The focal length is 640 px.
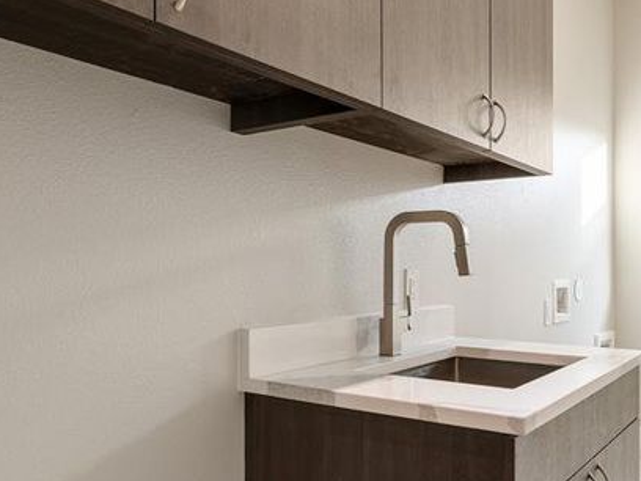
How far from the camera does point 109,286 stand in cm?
112

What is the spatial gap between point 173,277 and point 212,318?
4.8 inches

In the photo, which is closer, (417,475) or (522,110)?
(417,475)

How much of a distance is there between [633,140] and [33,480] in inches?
142

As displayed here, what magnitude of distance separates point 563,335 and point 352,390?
82.4 inches

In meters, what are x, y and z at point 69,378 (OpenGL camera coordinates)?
(-0.39, -0.22, -1.06)

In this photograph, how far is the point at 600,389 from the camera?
1.30 m

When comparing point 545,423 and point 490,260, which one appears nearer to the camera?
point 545,423

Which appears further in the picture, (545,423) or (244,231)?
(244,231)

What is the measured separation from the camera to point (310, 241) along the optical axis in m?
1.50

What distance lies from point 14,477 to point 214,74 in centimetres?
71

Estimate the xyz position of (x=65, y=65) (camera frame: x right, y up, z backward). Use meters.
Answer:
(-0.39, 0.27, -1.09)

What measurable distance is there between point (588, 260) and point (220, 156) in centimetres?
255

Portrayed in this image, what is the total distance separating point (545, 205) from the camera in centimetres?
277

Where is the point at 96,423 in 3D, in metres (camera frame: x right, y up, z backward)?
(-0.36, -0.31, -1.09)

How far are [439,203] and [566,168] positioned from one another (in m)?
1.33

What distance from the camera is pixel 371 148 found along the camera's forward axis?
1.68m

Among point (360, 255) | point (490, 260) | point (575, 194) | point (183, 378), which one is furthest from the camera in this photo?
point (575, 194)

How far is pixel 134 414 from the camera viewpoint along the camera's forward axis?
1.15m

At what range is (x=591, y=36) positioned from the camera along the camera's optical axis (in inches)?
134

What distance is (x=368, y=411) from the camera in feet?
3.65

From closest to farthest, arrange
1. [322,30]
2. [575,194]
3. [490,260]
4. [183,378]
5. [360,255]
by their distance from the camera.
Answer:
1. [322,30]
2. [183,378]
3. [360,255]
4. [490,260]
5. [575,194]

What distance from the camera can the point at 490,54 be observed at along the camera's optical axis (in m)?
1.51
